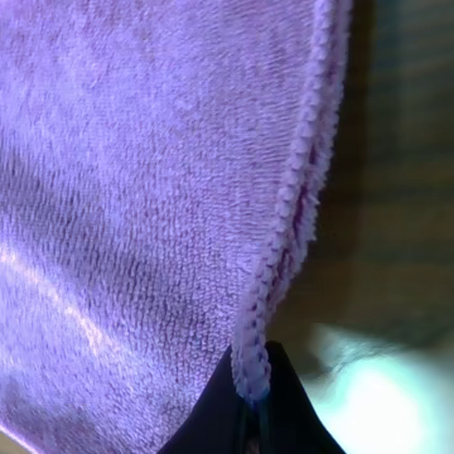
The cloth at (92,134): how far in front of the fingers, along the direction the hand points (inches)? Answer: 1.8 in
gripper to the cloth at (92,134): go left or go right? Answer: left
